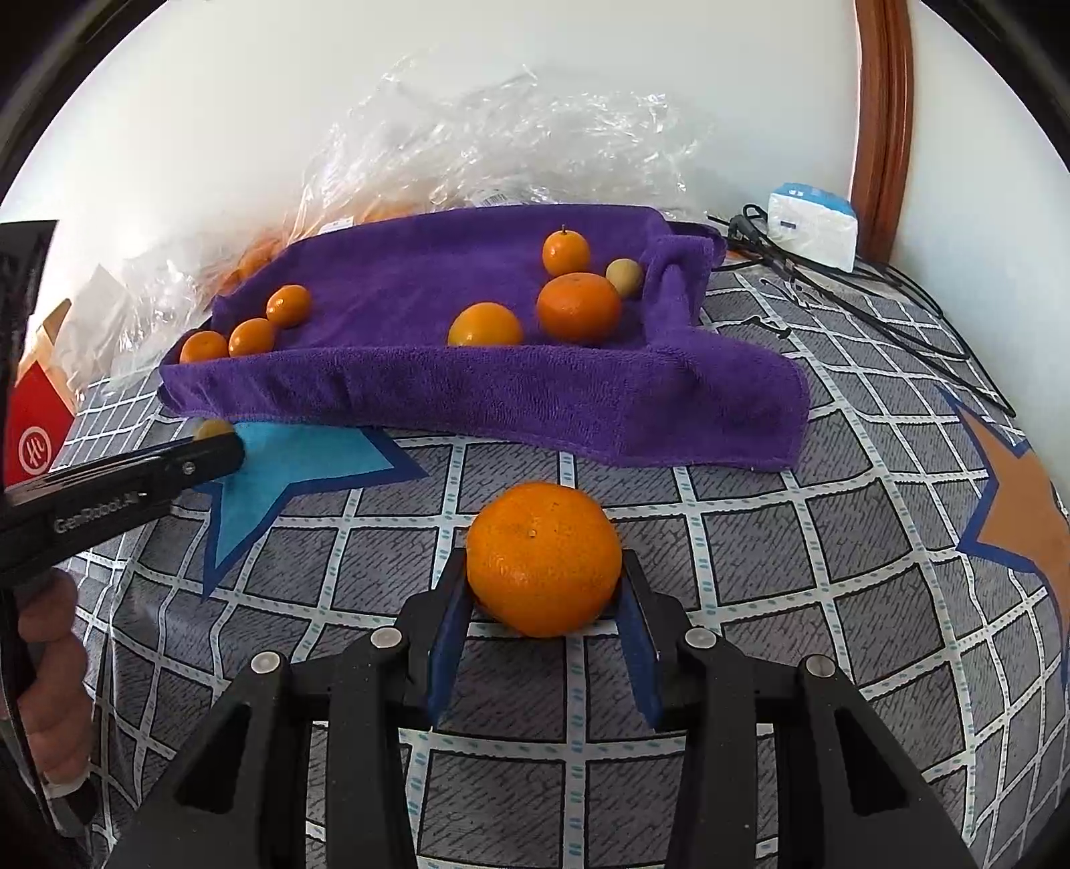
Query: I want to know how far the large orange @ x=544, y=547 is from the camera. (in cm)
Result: 9.8 centimetres
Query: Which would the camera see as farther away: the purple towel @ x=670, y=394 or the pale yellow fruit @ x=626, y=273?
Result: The pale yellow fruit
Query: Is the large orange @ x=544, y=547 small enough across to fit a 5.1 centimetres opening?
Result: Yes
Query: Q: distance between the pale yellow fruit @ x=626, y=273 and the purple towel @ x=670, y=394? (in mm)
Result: 115 millimetres
